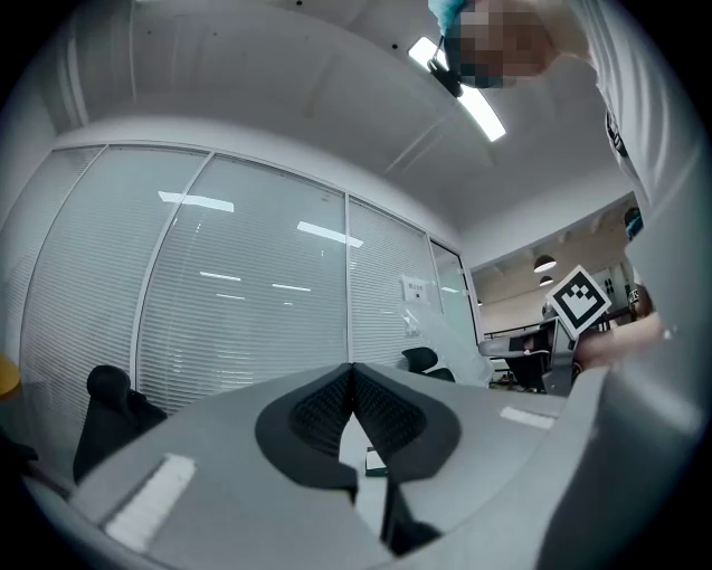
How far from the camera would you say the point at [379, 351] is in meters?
1.1 m.
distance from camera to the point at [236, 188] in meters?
0.8 m.
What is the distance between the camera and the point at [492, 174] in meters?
2.2 m.
